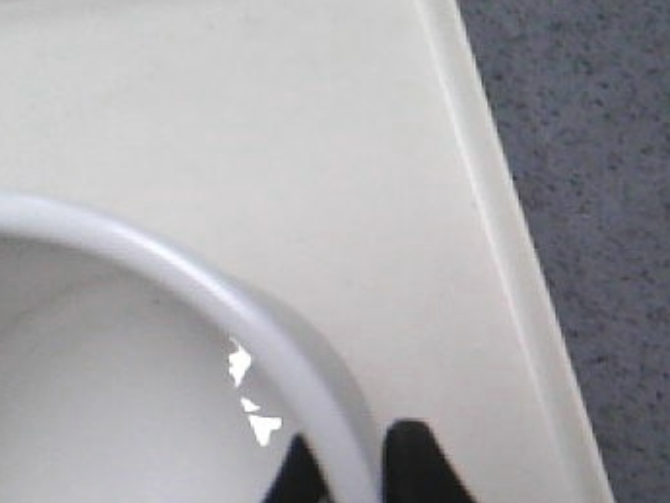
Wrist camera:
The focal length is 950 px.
Q: Which lies at a shorter distance from the camera: the spot at 22,290 or the spot at 245,133?
A: The spot at 22,290
Q: What's the difference between how far the spot at 338,325 is and how far the spot at 4,202 is from the camera?
A: 195 millimeters
Q: What's the distance between the spot at 245,133 and the spot at 338,325?
A: 70 millimeters
